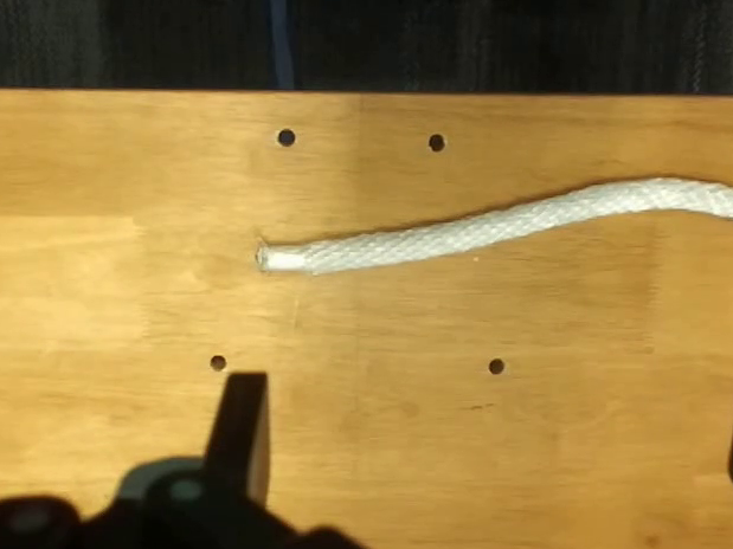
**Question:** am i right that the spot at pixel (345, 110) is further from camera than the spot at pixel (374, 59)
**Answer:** No.

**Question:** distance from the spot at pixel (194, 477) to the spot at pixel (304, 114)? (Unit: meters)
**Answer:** Around 0.369 metres.

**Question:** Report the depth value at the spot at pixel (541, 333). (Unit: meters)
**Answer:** Around 0.497 metres.

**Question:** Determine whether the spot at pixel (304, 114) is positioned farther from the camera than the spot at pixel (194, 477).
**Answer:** Yes.

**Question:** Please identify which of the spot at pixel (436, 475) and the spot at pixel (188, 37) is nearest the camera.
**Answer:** The spot at pixel (436, 475).

